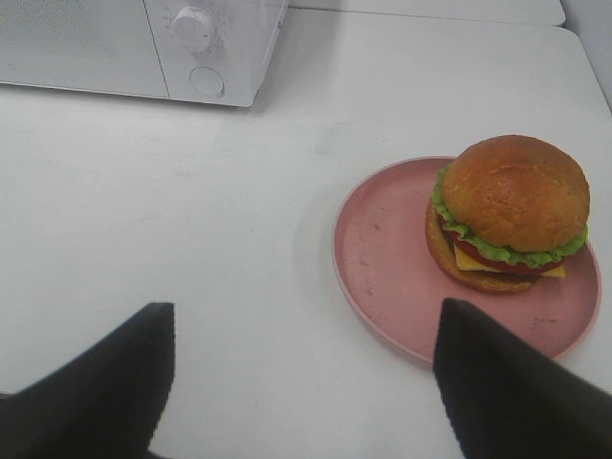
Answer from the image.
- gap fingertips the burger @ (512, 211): 26 cm
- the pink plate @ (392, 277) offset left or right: 8 cm right
